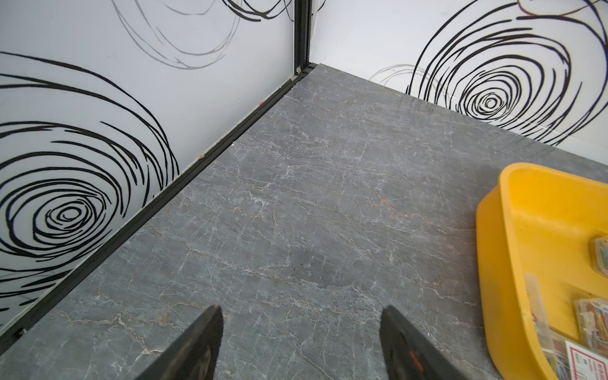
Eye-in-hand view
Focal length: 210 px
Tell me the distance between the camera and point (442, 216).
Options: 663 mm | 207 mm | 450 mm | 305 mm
305 mm
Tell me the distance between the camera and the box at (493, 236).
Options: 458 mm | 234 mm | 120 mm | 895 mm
234 mm
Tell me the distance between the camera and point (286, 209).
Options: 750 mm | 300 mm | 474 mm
300 mm
